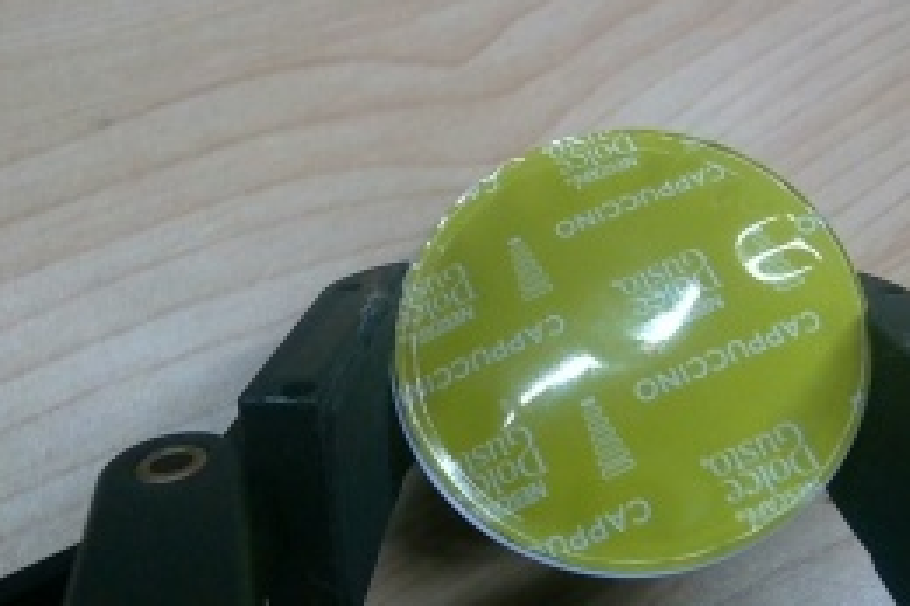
How wide is the yellow-lidded coffee capsule, for grasping purposes? Answer in inches.
Answer:
1.9
